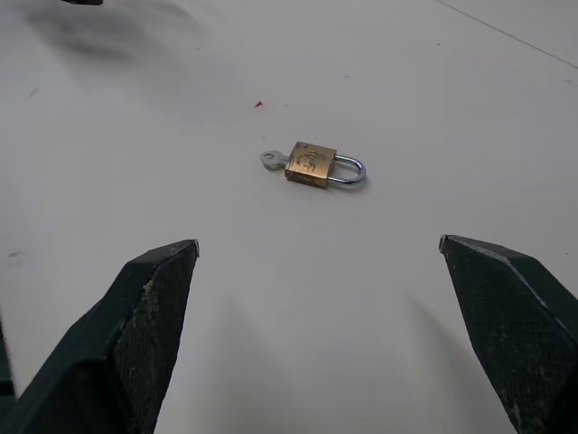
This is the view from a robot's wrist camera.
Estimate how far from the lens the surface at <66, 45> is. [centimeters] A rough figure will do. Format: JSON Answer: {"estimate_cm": 26}
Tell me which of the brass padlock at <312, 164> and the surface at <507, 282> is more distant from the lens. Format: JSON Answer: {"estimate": "brass padlock at <312, 164>"}
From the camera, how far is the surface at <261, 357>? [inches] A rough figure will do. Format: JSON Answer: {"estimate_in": 5}
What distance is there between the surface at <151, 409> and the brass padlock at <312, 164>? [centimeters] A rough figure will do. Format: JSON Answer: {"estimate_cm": 14}
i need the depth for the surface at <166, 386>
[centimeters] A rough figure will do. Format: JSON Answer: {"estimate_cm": 8}
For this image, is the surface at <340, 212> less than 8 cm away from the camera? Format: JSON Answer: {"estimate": false}
